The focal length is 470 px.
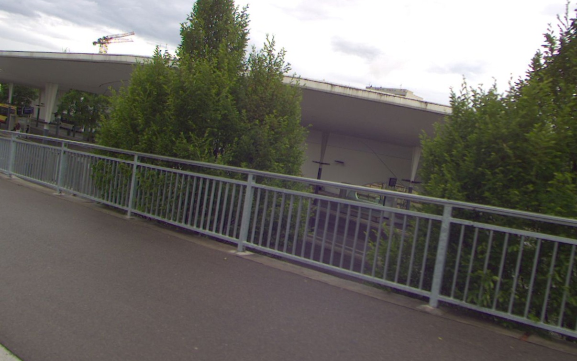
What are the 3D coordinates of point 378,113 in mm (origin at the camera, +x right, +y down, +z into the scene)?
(3274, -2340, 16930)

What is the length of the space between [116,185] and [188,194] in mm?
1875

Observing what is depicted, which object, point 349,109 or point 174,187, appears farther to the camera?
point 349,109

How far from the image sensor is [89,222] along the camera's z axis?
22.5ft

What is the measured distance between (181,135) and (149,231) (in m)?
1.38

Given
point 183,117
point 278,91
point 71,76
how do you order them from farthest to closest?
point 71,76
point 278,91
point 183,117

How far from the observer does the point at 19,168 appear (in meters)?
10.4

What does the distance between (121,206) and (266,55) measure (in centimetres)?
347

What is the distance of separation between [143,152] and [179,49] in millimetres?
1764

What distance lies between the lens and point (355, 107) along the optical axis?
1660 centimetres

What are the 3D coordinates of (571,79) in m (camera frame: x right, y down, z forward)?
(3.05, -1.05, 4.85)

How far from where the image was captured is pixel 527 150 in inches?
164

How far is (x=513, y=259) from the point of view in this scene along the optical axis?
414cm

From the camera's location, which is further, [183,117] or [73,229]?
[183,117]

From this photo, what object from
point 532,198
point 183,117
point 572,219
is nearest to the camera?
point 572,219

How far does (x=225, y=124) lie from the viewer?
7.03 metres

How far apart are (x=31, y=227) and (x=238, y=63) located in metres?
3.91

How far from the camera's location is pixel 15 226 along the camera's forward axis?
6377 millimetres

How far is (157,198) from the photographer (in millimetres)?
7137

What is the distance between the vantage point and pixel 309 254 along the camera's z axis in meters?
25.8

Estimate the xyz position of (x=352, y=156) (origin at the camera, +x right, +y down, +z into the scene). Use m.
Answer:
(7.42, -2.67, 54.04)

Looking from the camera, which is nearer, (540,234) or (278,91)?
(540,234)

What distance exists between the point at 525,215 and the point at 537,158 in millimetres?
640
